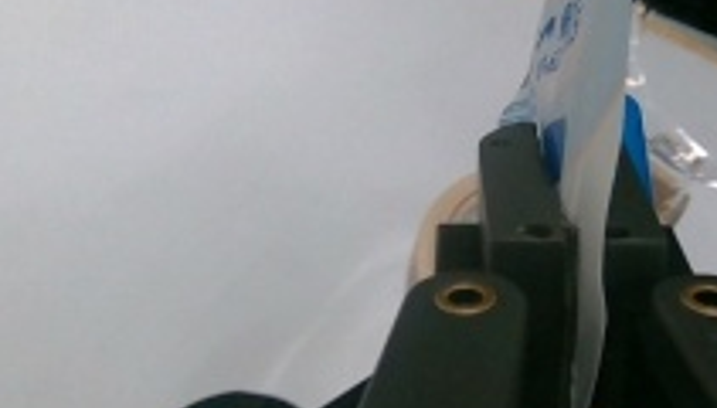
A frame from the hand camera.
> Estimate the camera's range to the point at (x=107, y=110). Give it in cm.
34.7 cm
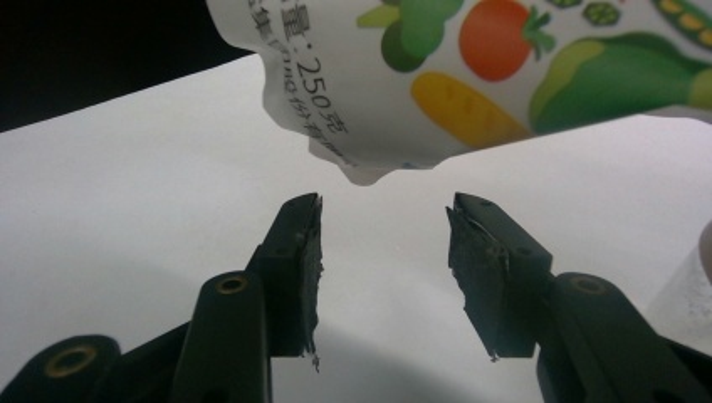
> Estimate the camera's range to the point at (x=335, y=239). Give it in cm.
19.3 cm
